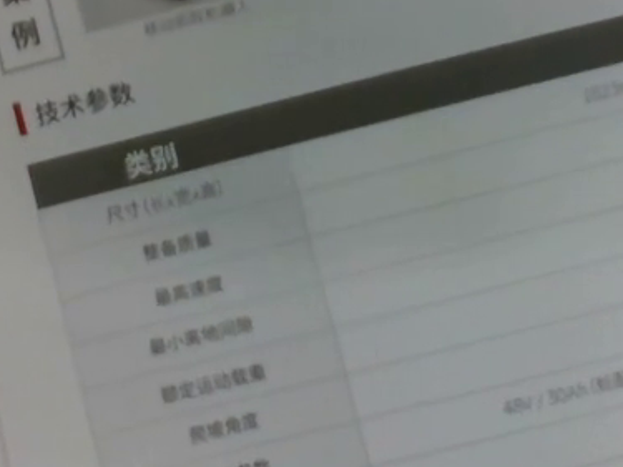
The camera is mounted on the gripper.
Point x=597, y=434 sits 20.4 centimeters from the camera.
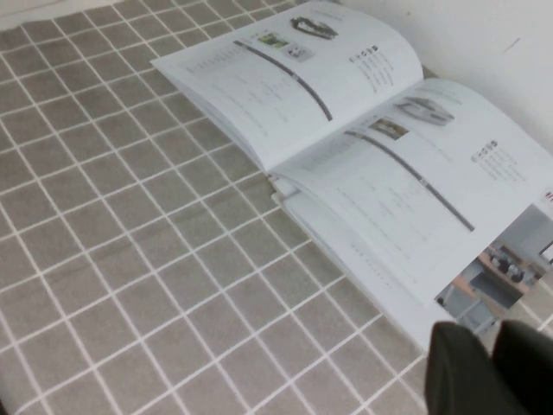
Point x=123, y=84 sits 59.2 centimeters from the camera.
